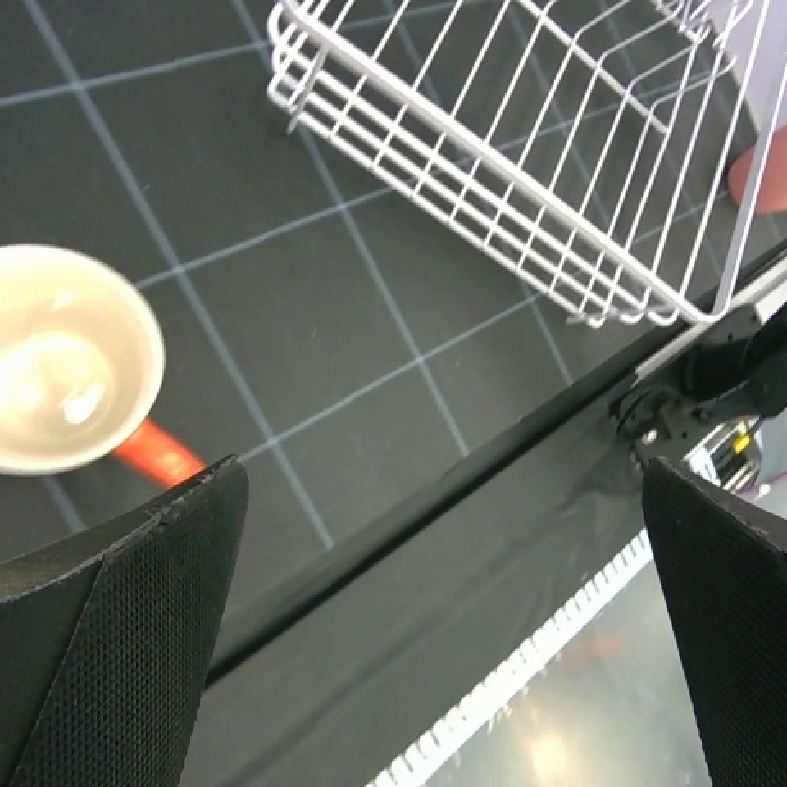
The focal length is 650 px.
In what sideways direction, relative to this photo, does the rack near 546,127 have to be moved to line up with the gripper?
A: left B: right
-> A
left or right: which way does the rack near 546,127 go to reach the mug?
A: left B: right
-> A
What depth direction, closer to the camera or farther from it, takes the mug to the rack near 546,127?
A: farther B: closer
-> A
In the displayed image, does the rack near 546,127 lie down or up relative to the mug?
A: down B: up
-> B
